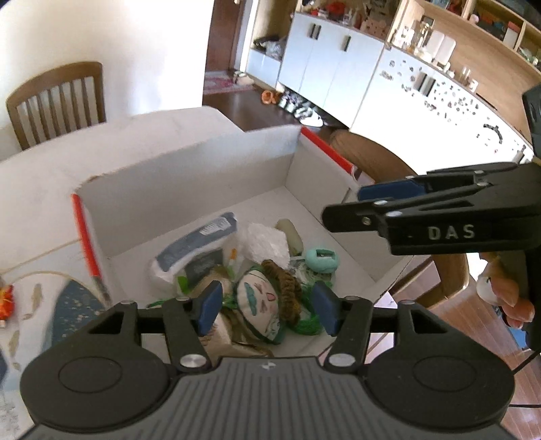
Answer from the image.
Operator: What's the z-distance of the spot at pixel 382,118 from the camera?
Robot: roughly 1.616 m
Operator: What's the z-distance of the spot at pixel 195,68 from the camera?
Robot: roughly 1.051 m
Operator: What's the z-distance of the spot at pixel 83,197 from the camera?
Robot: roughly 0.180 m
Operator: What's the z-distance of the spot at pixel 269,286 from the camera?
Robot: roughly 0.222 m
